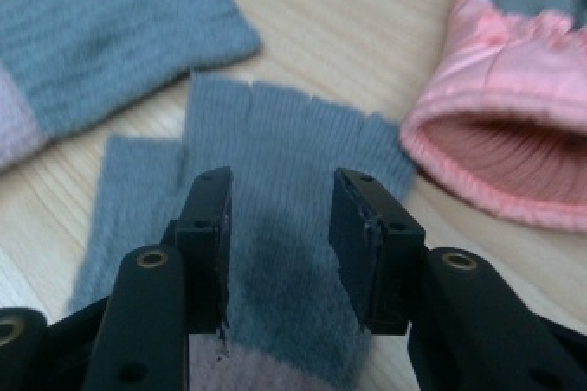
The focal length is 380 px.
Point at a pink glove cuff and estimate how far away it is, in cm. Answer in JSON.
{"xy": [506, 127], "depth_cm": 12.2}
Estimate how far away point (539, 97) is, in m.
0.105
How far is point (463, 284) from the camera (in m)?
0.061
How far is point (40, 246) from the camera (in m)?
0.134
